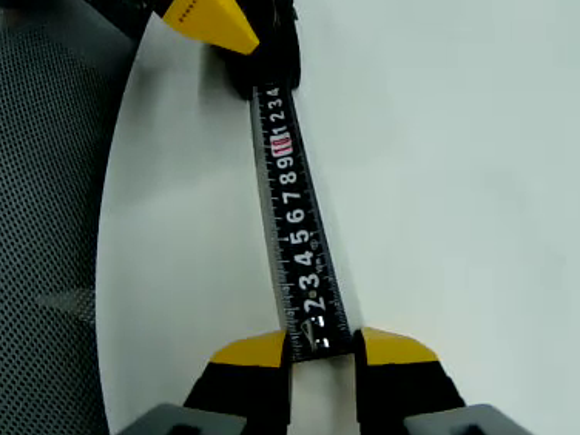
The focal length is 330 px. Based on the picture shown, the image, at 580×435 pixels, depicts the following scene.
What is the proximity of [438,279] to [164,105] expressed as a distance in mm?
201

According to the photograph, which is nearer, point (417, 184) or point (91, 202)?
point (417, 184)

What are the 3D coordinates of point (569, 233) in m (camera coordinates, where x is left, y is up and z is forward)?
(-0.144, -0.014, 0.124)

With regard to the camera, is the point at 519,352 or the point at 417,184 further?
the point at 417,184

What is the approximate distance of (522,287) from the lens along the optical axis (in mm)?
121

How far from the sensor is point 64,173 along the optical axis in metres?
0.19

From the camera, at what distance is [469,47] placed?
0.18m

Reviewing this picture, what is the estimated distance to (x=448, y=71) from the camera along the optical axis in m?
0.18

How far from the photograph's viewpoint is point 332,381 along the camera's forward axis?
12.4 cm

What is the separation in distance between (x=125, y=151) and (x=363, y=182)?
154 mm

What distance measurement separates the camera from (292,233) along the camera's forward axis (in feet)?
0.44

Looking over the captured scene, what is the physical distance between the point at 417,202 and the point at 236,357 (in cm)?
10.7

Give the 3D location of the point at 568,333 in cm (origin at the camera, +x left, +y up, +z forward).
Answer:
(-12.8, -6.2, 10.6)

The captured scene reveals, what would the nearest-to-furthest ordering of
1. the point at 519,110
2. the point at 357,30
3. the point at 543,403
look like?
the point at 543,403, the point at 519,110, the point at 357,30

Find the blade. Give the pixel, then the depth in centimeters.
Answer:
[292,204], 14.0 centimeters

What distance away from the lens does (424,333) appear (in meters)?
0.12

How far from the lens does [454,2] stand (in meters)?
0.21

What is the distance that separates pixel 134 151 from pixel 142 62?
0.10 metres
